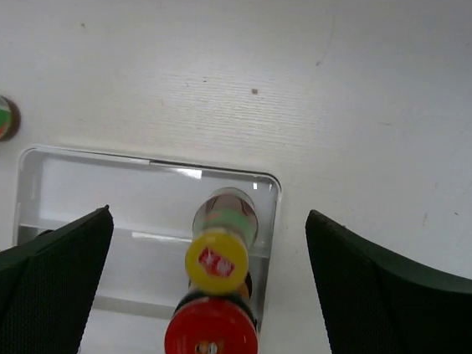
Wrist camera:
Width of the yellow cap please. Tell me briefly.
Maybe 0.032 metres.

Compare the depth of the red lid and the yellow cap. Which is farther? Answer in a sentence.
The more distant is the red lid.

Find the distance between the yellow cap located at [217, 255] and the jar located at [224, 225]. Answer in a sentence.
My estimate is 0.019 metres.

